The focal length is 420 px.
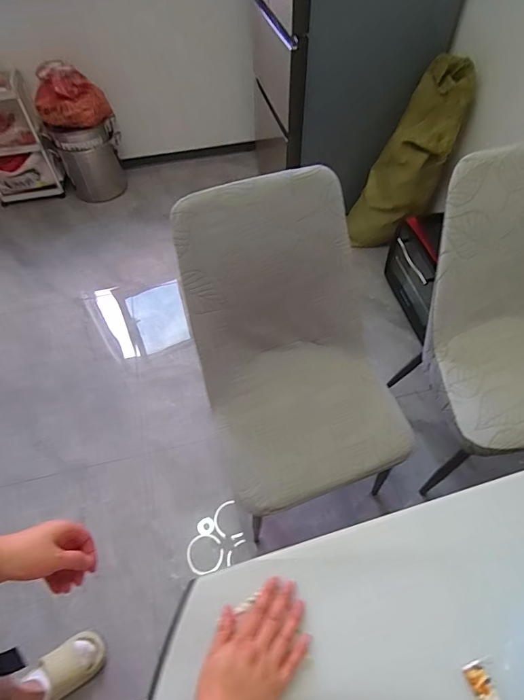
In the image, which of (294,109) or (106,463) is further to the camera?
(294,109)

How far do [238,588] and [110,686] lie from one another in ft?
2.78

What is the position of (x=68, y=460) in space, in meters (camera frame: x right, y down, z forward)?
(-0.656, 0.373, 1.413)

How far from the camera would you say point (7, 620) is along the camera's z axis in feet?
3.82

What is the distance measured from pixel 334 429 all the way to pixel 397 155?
47.68 inches

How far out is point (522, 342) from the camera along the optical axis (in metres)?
1.12

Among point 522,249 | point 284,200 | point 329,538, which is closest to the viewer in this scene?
point 329,538

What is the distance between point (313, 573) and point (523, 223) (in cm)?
94.0

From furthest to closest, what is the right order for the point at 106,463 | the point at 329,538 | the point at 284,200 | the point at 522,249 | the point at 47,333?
1. the point at 47,333
2. the point at 106,463
3. the point at 522,249
4. the point at 284,200
5. the point at 329,538

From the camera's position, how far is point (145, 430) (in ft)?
4.82

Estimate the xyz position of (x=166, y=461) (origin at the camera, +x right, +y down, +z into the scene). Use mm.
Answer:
(-323, 376, 1413)

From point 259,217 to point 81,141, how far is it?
117.7cm

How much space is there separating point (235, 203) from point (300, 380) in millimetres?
461

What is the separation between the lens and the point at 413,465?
1.39 metres

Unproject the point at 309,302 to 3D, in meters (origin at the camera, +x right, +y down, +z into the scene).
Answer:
(0.118, -0.118, 1.044)

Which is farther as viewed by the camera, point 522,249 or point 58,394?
point 58,394

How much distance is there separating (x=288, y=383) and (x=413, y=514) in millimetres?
498

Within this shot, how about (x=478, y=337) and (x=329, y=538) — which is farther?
(x=478, y=337)

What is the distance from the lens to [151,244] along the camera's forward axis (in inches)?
70.66

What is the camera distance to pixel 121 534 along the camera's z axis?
4.212 feet

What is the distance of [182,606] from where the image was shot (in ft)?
1.84

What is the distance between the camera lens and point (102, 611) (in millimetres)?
1186

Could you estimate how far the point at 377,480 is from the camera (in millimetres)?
1335
